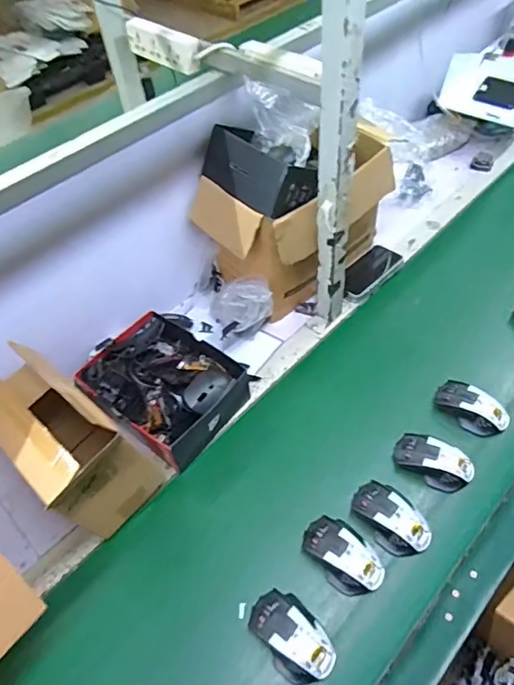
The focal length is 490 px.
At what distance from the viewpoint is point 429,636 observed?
63.8cm

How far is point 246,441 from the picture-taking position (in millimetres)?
823

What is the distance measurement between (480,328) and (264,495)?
536 mm

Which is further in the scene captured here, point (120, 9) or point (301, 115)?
point (120, 9)

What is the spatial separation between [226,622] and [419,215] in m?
0.945

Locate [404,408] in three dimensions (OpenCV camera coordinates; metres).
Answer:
(0.254, 0.113, 0.848)

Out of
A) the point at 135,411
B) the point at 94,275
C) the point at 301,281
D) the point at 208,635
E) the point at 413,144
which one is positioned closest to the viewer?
the point at 208,635

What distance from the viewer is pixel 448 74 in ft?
4.164

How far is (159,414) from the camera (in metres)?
0.800

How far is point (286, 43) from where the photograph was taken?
0.916 meters

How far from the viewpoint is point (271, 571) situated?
27.99 inches

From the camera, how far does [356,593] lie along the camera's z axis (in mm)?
674

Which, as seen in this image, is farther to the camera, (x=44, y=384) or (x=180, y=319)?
(x=180, y=319)

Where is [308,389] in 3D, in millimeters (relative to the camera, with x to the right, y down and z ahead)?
(91, 82, 871)

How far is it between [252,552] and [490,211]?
3.256 ft

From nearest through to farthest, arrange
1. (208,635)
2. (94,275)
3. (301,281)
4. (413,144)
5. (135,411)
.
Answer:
1. (208,635)
2. (135,411)
3. (94,275)
4. (301,281)
5. (413,144)

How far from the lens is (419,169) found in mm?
1235

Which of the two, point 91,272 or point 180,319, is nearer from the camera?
point 91,272

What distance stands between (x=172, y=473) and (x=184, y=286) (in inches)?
14.88

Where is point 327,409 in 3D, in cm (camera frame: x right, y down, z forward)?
(12.0, 11.4, 84.4)

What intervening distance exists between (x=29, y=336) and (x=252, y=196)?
43.5cm

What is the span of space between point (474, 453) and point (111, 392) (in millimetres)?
599

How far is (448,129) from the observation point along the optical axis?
1295mm
